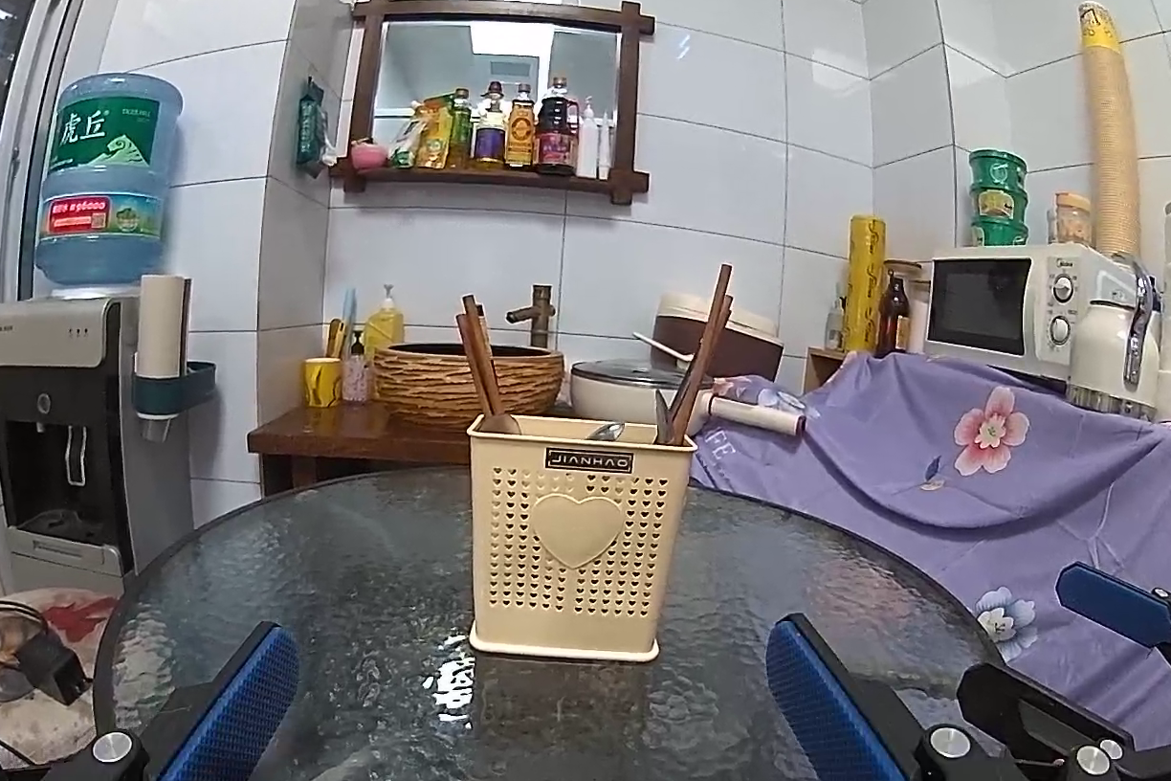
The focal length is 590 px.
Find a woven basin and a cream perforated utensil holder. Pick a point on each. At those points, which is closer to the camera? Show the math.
Woven basin: pixel (420, 382), depth ~ 104.1 cm
Cream perforated utensil holder: pixel (574, 520), depth ~ 36.7 cm
Comparison: 36.7 < 104.1
Answer: cream perforated utensil holder
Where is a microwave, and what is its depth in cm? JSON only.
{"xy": [1010, 308], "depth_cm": 81.3}
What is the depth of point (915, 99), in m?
1.11
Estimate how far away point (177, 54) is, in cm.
85.0
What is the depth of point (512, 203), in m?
1.36
